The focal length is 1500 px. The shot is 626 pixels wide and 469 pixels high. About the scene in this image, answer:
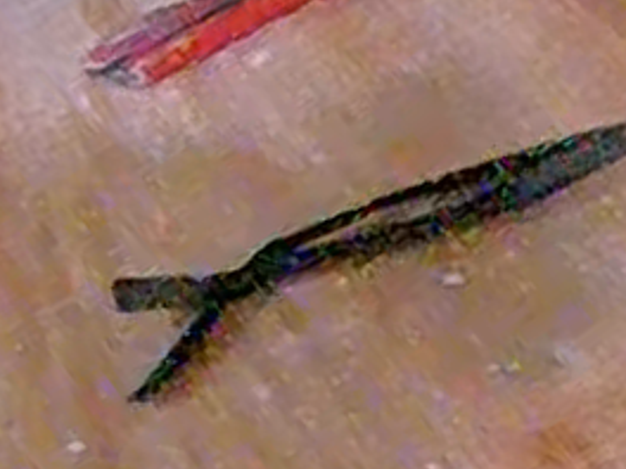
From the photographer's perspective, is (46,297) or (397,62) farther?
(397,62)

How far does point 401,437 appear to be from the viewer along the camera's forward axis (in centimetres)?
46.8

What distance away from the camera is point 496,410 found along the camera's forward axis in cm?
47.4

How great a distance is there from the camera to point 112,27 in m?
0.593

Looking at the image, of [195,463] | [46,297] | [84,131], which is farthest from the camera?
[84,131]

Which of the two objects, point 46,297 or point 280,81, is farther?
point 280,81

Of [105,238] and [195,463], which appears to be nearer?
[195,463]

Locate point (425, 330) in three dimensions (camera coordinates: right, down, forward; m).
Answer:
(0.037, 0.032, 0.496)

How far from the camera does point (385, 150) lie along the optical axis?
0.539m

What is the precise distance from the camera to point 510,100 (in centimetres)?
55.6

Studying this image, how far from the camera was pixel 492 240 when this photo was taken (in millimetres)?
521

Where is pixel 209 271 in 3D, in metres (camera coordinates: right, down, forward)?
(-0.035, 0.013, 0.513)

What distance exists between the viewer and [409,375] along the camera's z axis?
484 mm

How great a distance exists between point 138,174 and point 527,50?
0.155 metres

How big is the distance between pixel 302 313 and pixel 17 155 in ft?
0.445

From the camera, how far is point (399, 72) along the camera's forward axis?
565 mm

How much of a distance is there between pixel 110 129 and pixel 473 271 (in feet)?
0.491

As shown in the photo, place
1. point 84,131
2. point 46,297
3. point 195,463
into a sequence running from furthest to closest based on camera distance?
point 84,131 > point 46,297 > point 195,463

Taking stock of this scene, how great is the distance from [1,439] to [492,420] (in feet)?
0.513

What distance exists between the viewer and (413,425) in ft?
1.546

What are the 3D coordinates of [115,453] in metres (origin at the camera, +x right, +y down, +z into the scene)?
(-0.063, 0.069, 0.471)

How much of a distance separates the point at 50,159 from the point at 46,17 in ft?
0.234

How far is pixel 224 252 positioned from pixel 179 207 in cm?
2.7
